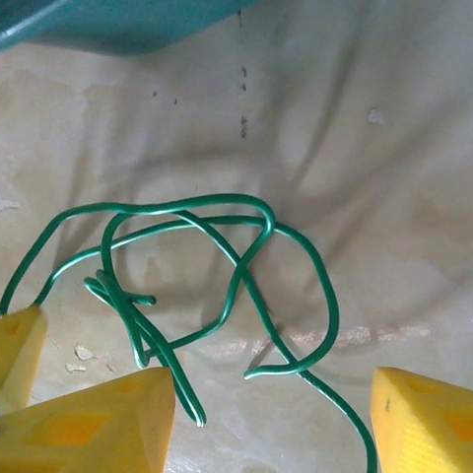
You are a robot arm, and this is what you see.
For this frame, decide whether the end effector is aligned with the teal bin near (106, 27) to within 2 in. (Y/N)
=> N.
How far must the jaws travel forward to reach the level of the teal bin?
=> 0.9 in.
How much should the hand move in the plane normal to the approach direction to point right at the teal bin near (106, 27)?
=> Left by 1.4 in, then up by 3.1 in.
